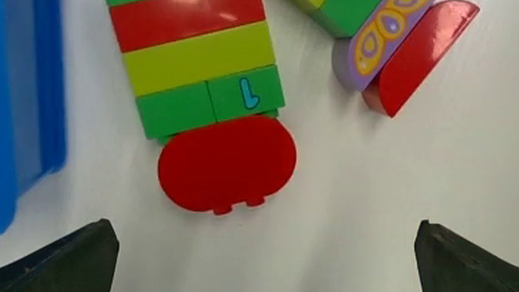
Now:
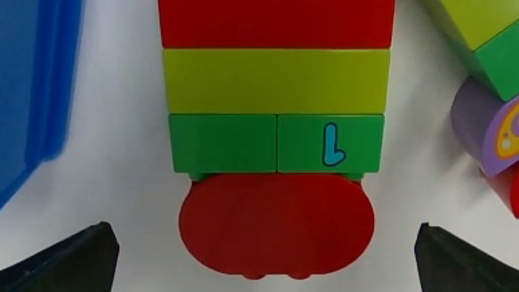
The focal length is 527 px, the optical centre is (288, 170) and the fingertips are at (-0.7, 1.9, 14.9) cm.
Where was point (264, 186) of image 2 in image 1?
[211, 134]
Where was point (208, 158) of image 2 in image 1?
[169, 122]
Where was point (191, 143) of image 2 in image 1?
[154, 114]
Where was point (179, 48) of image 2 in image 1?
[132, 51]
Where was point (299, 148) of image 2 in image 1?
[227, 100]
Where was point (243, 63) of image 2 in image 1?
[176, 51]
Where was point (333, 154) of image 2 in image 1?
[250, 100]
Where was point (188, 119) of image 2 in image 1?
[149, 98]
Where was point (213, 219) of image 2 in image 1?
[183, 168]
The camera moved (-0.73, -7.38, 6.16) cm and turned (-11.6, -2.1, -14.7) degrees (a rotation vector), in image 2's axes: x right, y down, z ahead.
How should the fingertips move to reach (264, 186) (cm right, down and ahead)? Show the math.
Same point in image 1: (211, 134)
Lens distortion: small
With the camera's turn undone = (211, 134) rotated by (11.6, 2.1, 14.7) degrees = (254, 9)
Disparity in y = 9 - 186 = -177 px
Pixels from centre = 9 - 170 = -161 px
Depth = (focal length · move down - pixels from centre · move ahead) / disparity = (527 · (-7.38) - (-161) · 6.16) / (-177) = (-3889.26 - (-991.76)) / (-177) = -2897.5 / (-177) = 16.4 cm
Right of the camera = (x - centre x) · depth / focal length = (264 - 288) · 16.4 / 527 = -0.7 cm
Down from the camera = (y - centre y) · depth / focal length = (186 - 170) · 16.4 / 527 = 0.5 cm
From the fingertips = (right, down, depth) - fingertips = (-0.7, 0.5, 16.4) - (-0.7, 1.9, 14.9) = (0.0, -1.4, 1.5) cm
If I closed now, would that point be between the fingertips? no
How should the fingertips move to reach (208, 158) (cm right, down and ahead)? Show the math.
Same point in image 1: (169, 122)
Lens distortion: small
With the camera's turn undone = (169, 122) rotated by (11.6, 2.1, 14.7) degrees = (215, -15)
Disparity in y = -15 - 158 = -173 px
Pixels from centre = -15 - 170 = -185 px
Depth = (focal length · move down - pixels from centre · move ahead) / disparity = (527 · (-7.38) - (-185) · 6.16) / (-173) = (-3889.26 - (-1139.6)) / (-173) = -2749.66 / (-173) = 15.9 cm
Right of the camera = (x - centre x) · depth / focal length = (208 - 288) · 15.9 / 527 = -2.4 cm
Down from the camera = (y - centre y) · depth / focal length = (158 - 170) · 15.9 / 527 = -0.4 cm
From the fingertips = (right, down, depth) - fingertips = (-2.4, -0.4, 15.9) - (-0.7, 1.9, 14.9) = (-1.7, -2.3, 1.0) cm
If I closed now, would that point be between the fingertips? no
